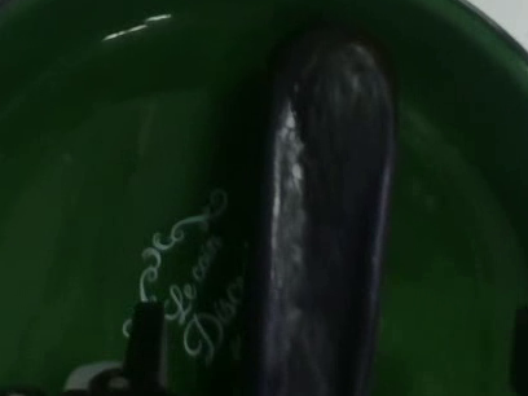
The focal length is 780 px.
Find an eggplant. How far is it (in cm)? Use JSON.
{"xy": [330, 136], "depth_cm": 20.7}
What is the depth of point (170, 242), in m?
0.242
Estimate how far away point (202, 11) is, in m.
0.240
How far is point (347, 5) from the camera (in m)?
0.232
